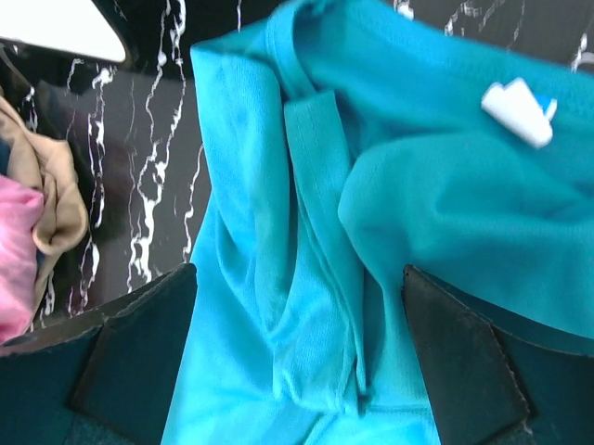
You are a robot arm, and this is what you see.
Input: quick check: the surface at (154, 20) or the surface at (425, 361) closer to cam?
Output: the surface at (425, 361)
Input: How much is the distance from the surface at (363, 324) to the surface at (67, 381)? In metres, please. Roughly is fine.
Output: roughly 0.11 metres
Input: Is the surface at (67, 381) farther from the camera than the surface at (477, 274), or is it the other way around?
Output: the surface at (477, 274)
